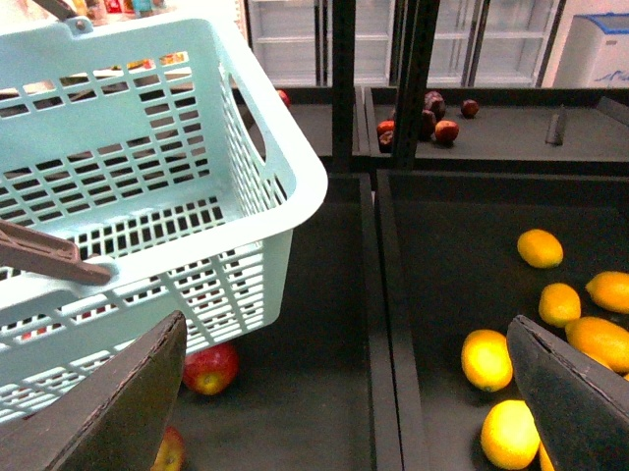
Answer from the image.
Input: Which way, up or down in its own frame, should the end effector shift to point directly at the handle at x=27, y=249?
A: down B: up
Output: A
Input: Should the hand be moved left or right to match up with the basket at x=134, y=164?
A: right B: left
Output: B
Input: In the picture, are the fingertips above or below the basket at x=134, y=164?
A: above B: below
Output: B
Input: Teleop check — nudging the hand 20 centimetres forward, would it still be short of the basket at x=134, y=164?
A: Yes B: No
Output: A
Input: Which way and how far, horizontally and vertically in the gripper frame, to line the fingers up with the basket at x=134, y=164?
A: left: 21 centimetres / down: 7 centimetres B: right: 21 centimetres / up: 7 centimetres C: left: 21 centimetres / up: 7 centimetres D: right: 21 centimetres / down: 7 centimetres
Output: A
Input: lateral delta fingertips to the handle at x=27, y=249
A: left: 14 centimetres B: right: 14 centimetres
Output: A
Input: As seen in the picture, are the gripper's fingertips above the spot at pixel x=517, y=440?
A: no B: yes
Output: B
